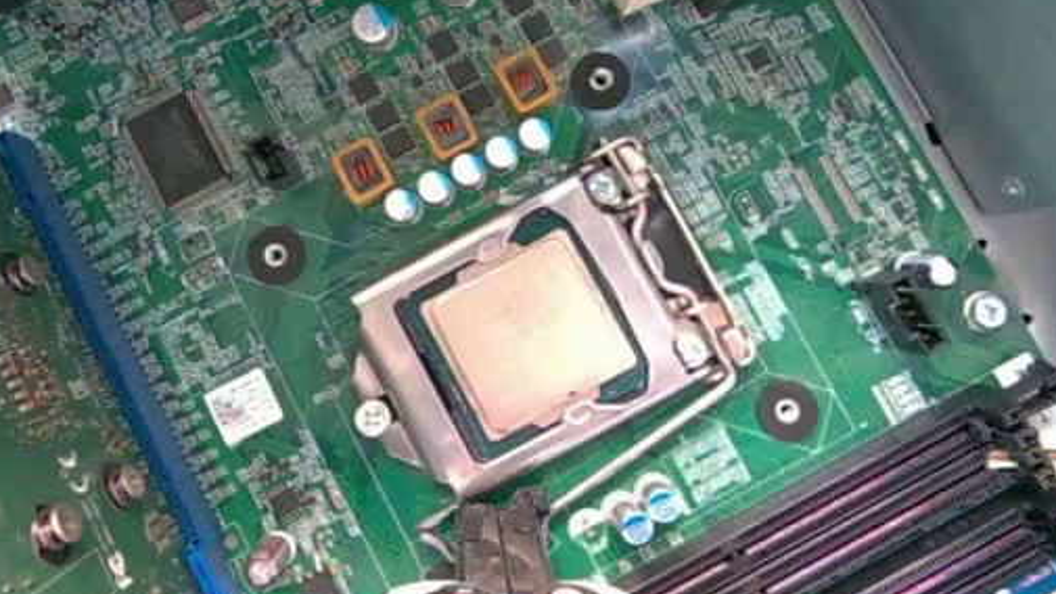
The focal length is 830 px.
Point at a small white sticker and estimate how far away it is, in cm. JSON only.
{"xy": [243, 404], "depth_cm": 16.7}
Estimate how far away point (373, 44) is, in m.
0.17
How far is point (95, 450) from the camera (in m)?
0.14
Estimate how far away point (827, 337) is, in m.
0.16
